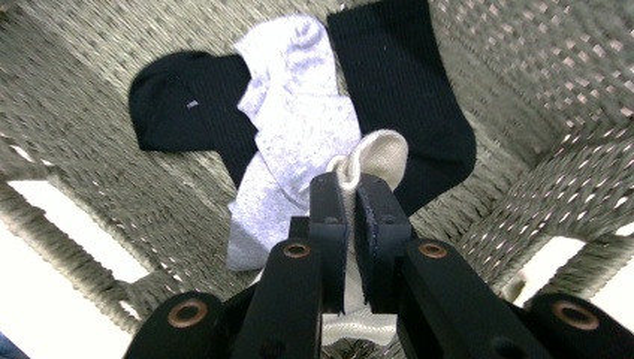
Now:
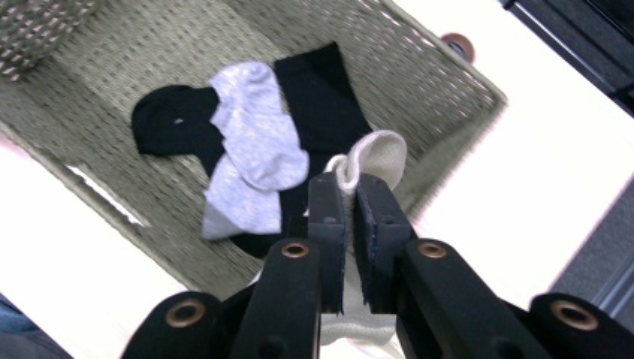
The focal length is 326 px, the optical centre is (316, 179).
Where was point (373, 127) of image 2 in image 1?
[466, 117]
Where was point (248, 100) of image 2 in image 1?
[291, 75]
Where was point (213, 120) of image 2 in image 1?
[240, 104]
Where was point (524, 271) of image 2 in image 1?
out of view
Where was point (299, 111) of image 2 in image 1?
[363, 91]
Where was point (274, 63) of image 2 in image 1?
[326, 18]
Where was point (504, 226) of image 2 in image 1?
out of view
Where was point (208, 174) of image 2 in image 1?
[234, 180]
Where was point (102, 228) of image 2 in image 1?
[99, 243]
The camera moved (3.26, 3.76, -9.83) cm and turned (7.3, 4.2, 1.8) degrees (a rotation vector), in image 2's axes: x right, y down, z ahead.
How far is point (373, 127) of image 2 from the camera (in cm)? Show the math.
Match in image 1: (466, 117)
Lens distortion: small
Corrected for the turn = (466, 117) rotated by (-7.3, -4.2, -1.8) degrees = (434, 156)
Parallax in x = 434 - 373 = 61 px
Pixels from centre = 434 - 316 = 118 px
Depth = (focal length * move right - pixels from centre * move ahead) / parallax = (326 * 3.26 - 118 * (-9.83)) / 61 = (1062.76 - (-1159.94)) / 61 = 2222.7 / 61 = 36.4 cm
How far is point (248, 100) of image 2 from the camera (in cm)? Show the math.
Match in image 1: (291, 75)
Lens distortion: small
Corrected for the turn = (291, 75) rotated by (-7.3, -4.2, -1.8) degrees = (265, 120)
Parallax in y = 120 - 100 = 20 px
Pixels from centre = 120 - 179 = -59 px
Depth = (focal length * move down - pixels from centre * move ahead) / parallax = (326 * 3.76 - (-59) * (-9.83)) / 20 = (1225.76 - 579.97) / 20 = 645.79 / 20 = 32.3 cm
